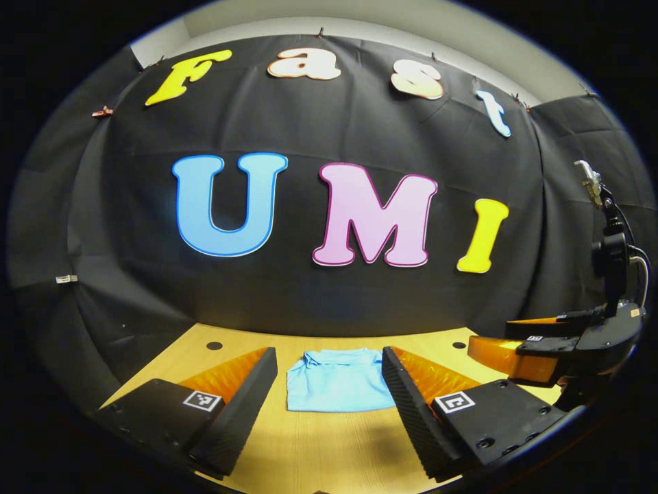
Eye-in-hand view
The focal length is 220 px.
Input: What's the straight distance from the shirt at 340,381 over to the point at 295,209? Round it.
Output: About 20 in
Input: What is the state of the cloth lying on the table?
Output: Folded
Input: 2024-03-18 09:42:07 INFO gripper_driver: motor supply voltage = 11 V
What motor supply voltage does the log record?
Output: The log records a motor supply voltage of 11 V.
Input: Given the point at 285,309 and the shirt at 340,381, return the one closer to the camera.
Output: The shirt at 340,381
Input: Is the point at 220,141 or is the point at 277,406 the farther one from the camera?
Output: The point at 220,141
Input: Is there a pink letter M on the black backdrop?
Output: Yes, there is.
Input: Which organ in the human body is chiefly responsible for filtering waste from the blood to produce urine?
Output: The kidney
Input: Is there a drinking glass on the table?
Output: No, there is no drinking glass on the table.
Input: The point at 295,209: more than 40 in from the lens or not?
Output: No
